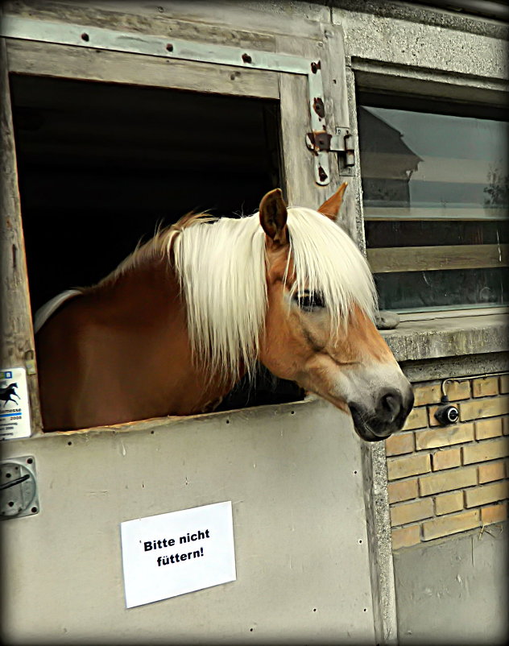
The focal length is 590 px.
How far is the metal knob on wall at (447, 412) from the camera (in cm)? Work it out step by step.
Edges: (445, 395), (445, 426)
True size: about 12.2 cm
Size in the image = 426 - 395 = 31 px
Distance = focal length * true size / size in the image = 590 * 12.2 / 31 = 232.2 cm
